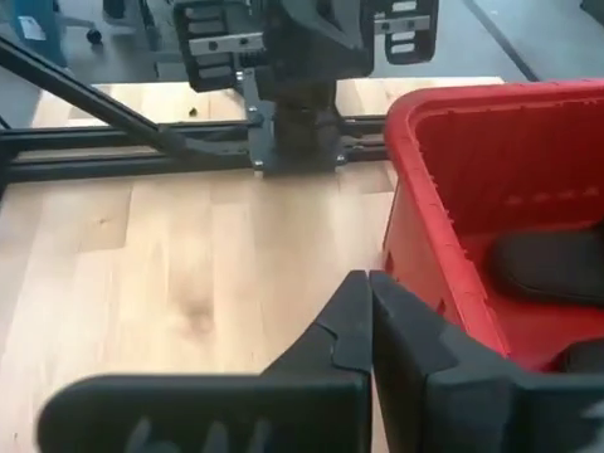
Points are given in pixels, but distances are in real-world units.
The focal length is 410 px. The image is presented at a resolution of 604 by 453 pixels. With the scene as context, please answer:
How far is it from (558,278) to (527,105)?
19.3 cm

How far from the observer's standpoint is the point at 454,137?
13.70 inches

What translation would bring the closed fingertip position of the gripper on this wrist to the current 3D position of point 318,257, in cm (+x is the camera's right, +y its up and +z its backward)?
(0.1, -1.7, -36.2)

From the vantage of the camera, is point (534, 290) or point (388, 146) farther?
point (534, 290)

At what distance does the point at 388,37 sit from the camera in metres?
0.297

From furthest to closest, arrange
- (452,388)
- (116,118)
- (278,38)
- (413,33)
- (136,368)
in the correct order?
(116,118), (136,368), (413,33), (278,38), (452,388)

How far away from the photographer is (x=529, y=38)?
2.543 m

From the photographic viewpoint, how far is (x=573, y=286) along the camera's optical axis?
1.332 ft

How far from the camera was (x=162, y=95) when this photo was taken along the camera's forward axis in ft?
2.060

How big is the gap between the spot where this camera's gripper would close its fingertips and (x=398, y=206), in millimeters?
256

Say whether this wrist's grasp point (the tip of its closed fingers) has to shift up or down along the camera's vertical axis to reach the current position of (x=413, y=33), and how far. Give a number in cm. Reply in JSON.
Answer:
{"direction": "up", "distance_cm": 16.3}

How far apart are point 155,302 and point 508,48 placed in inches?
108.81

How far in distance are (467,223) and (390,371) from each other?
41.0 cm

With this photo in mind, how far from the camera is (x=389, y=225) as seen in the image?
1.306 ft

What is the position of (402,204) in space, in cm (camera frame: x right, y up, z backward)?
(8.3, 1.8, -33.5)

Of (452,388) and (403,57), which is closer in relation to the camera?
(452,388)

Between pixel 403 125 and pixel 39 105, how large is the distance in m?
0.519

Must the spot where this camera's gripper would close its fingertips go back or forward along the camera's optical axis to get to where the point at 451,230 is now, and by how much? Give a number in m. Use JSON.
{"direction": "forward", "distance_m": 0.141}

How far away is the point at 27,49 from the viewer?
409mm

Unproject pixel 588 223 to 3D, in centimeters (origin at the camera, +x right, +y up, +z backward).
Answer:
(35.6, 0.4, -48.0)

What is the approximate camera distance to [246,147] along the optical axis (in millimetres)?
539

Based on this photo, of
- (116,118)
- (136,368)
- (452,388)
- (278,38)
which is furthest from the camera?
(116,118)

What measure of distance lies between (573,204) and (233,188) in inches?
16.14

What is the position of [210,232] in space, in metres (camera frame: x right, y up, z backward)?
(-0.105, -0.007, -0.484)

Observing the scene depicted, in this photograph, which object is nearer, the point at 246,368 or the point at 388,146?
the point at 388,146

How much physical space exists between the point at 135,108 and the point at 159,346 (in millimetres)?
367

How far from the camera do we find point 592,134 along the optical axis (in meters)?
0.368
